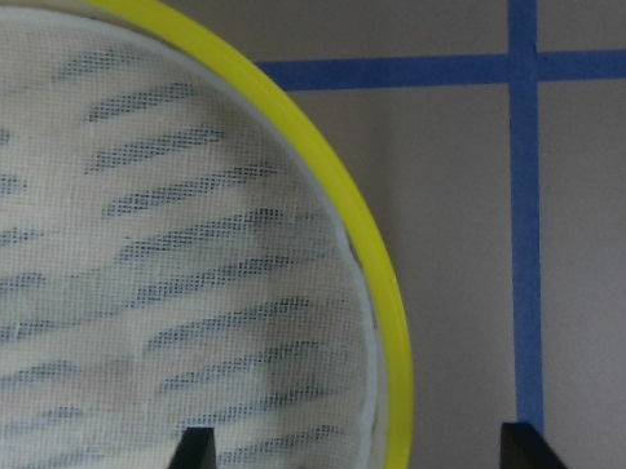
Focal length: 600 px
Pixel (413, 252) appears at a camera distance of 8 in.
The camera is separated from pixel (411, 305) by 8 in.
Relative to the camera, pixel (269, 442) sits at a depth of 7 in.
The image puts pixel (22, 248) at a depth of 7 in.
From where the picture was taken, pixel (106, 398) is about 7 in away.
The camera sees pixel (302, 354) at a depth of 7 in.
